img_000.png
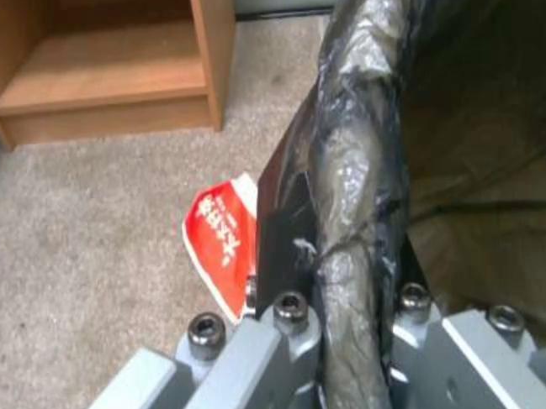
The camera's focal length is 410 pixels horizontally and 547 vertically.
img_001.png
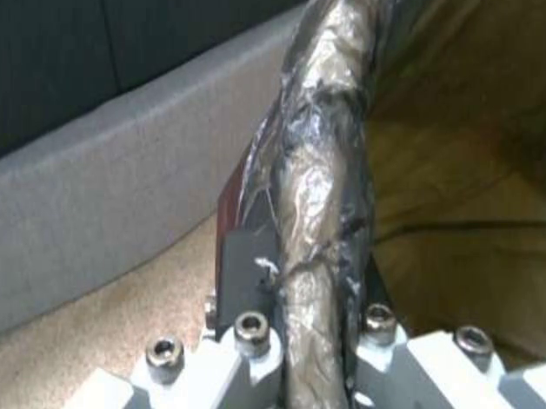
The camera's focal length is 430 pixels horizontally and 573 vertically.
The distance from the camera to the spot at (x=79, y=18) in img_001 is 42.2 centimeters.
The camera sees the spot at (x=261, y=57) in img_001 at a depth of 61.9 centimeters.
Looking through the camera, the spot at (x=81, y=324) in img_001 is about 52.0 centimeters away.
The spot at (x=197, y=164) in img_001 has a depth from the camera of 59.0 centimeters.
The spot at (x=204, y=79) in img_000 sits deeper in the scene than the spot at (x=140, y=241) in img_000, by 10.6 centimeters.
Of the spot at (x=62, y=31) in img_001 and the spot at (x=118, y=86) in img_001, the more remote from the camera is the spot at (x=118, y=86) in img_001.
